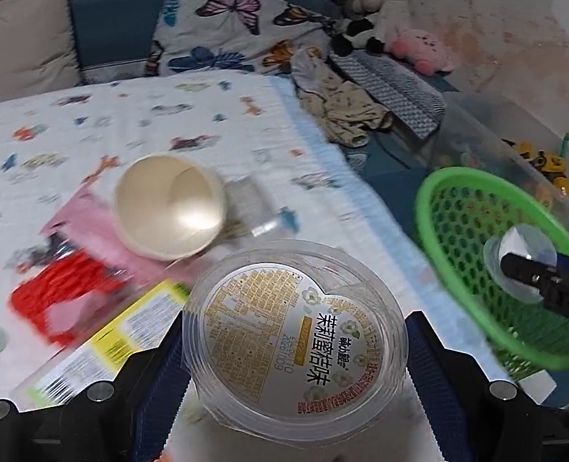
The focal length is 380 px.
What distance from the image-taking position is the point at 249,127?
439 mm

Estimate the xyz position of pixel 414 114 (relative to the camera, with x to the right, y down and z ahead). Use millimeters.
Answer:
(371, -332, 997)

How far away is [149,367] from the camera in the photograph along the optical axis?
88 millimetres

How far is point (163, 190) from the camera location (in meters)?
0.23

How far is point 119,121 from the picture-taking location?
409mm

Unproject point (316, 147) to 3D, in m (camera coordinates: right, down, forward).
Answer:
(0.036, -0.095, 0.425)

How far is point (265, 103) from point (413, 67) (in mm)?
842

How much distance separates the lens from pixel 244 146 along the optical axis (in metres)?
0.41

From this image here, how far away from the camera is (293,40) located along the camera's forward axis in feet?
3.66

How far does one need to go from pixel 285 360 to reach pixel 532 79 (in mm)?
1104

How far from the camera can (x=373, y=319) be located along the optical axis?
114 millimetres

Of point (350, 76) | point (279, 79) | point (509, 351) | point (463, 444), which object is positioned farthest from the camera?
point (350, 76)

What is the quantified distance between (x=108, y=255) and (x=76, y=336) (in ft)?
0.26

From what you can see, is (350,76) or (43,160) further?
(350,76)

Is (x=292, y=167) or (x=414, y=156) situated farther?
(x=414, y=156)

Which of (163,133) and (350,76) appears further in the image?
(350,76)

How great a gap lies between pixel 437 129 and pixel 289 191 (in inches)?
29.58

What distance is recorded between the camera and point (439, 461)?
0.19m

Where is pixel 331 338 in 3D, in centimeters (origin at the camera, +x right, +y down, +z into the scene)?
(1.4, 3.3, 11.2)

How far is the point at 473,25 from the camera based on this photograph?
95.5cm

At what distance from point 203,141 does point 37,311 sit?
0.899 feet

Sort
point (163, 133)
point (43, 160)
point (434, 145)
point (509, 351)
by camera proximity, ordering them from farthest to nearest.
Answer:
point (434, 145) > point (163, 133) > point (43, 160) > point (509, 351)

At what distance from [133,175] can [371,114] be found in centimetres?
97.2
